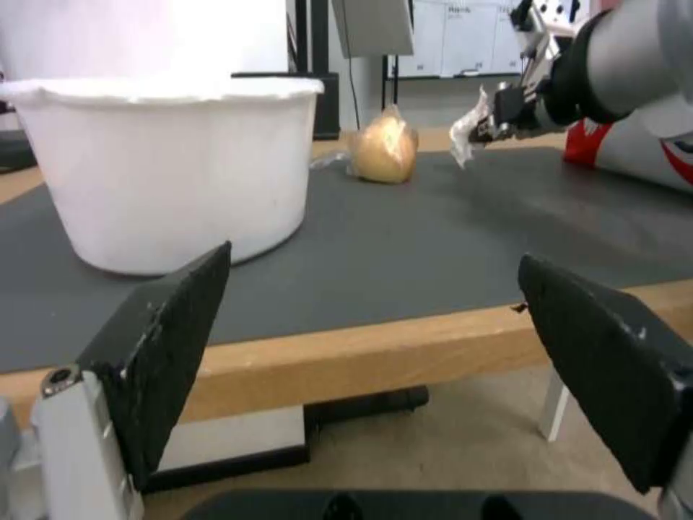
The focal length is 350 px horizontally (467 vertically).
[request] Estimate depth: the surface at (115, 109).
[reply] 18.9 cm
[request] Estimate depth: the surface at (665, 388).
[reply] 6.8 cm
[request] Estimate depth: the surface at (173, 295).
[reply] 9.2 cm
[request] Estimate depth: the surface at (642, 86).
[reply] 23.5 cm
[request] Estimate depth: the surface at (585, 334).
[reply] 9.1 cm
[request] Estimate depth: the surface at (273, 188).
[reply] 25.3 cm
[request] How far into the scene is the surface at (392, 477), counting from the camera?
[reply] 106.7 cm
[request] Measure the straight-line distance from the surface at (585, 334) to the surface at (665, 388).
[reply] 2.3 cm
